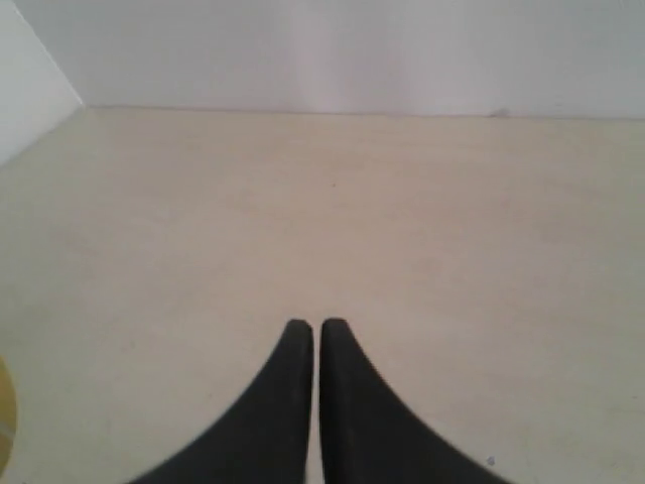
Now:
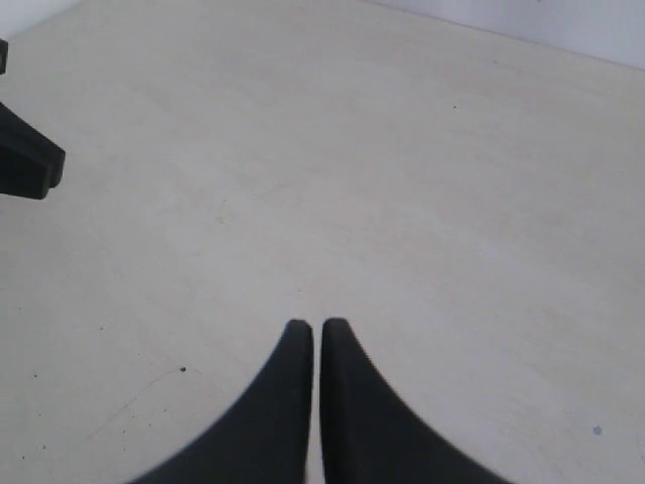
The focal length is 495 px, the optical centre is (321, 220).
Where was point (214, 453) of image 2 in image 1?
on the gripper
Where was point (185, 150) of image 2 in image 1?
[91, 285]
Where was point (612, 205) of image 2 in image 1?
[468, 240]
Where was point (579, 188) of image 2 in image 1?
[440, 231]
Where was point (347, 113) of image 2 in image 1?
[237, 212]
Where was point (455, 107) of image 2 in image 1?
[330, 184]
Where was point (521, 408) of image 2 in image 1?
hidden
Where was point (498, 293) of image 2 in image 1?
[380, 349]
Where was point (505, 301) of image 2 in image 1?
[386, 355]
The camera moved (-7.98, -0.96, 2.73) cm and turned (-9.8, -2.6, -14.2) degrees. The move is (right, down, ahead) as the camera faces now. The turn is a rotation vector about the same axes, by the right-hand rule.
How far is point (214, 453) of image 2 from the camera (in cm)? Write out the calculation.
Match in image 1: it moves with the camera, so can't triangulate
Depth by eye ≈ 6.5 cm
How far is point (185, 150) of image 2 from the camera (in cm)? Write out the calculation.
Match in image 1: (91, 285)
Lens distortion: small
Corrected for the turn = (91, 285) rotated by (9.8, 2.6, 14.2) degrees = (119, 146)
Shift in x = 119 - 185 = -66 px
Pixels from centre = 119 - 321 = -202 px
Depth = (focal length × move right - pixels from centre × move ahead) / shift = (495 × (-7.98) - (-202) × 2.73) / (-66) = (-3950.1 - (-551.46)) / (-66) = -3398.64 / (-66) = 51.5 cm
